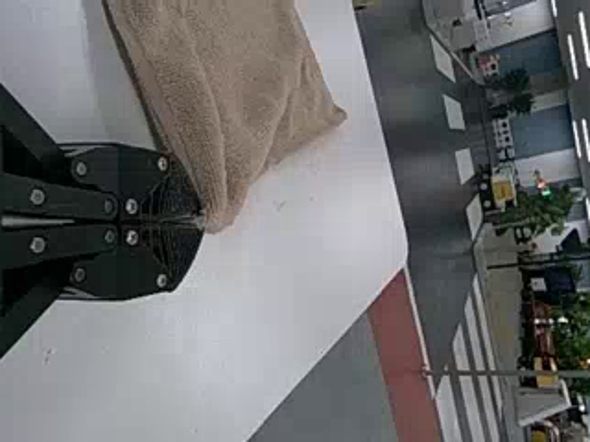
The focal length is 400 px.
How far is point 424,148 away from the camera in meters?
4.491

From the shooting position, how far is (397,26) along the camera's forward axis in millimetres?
4323

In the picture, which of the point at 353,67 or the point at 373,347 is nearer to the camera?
the point at 353,67

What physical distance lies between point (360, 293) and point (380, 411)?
214.7 centimetres

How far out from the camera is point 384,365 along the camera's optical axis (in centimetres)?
247.9

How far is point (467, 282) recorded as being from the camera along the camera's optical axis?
5394 millimetres

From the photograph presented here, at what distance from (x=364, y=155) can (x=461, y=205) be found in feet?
19.761

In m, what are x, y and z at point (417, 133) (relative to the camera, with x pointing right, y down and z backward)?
(1.356, -0.969, -4.304)

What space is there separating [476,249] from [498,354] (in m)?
1.844

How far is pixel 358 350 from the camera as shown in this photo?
2.182 m

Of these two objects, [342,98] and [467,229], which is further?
[467,229]

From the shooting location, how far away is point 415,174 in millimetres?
3912

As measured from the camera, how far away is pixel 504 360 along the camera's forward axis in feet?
22.100

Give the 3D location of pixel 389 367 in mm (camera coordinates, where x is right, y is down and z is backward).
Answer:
(614, 947, -2533)

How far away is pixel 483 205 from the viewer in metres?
8.222

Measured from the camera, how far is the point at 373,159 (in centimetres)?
58.0

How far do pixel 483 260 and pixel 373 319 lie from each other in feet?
15.145

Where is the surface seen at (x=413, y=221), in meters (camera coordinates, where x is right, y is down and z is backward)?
(1.095, 0.008, -3.593)

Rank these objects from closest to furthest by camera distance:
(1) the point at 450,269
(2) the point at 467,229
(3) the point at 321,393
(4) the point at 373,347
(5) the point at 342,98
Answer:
1. (5) the point at 342,98
2. (3) the point at 321,393
3. (4) the point at 373,347
4. (1) the point at 450,269
5. (2) the point at 467,229

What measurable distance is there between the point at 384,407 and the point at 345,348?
0.621 meters

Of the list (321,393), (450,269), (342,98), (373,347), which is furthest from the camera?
(450,269)

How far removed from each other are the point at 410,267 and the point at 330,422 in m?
1.740

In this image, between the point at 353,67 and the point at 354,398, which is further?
the point at 354,398
